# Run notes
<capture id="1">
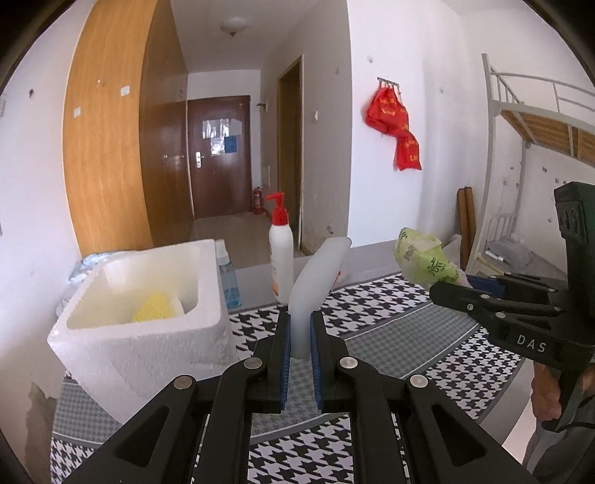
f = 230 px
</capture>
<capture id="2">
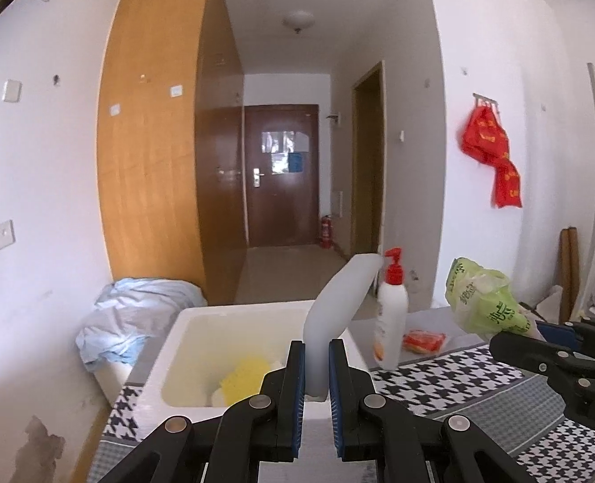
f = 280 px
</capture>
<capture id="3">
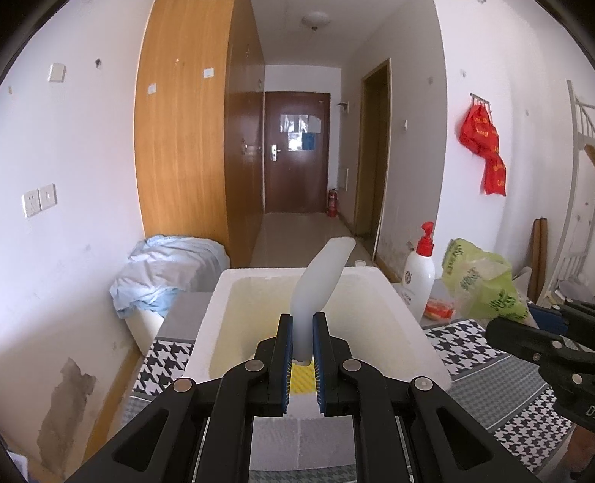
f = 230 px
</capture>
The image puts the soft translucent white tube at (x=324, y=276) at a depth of 140 millimetres.
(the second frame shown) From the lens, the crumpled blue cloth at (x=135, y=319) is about 1021 millimetres away.
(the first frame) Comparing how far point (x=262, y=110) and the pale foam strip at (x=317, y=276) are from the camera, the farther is point (x=262, y=110).
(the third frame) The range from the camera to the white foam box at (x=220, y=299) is 202 millimetres.
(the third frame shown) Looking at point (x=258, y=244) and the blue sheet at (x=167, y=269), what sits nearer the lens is the blue sheet at (x=167, y=269).
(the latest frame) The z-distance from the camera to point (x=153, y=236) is 1299 millimetres.
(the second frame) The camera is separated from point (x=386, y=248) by 2117 millimetres.
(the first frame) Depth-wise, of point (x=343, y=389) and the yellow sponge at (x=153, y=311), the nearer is point (x=343, y=389).
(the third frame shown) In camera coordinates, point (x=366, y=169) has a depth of 2642 millimetres.
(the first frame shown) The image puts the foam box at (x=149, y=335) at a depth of 129 millimetres.
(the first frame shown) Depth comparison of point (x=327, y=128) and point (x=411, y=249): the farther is point (x=327, y=128).
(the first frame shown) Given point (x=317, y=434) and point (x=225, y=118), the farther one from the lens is point (x=225, y=118).
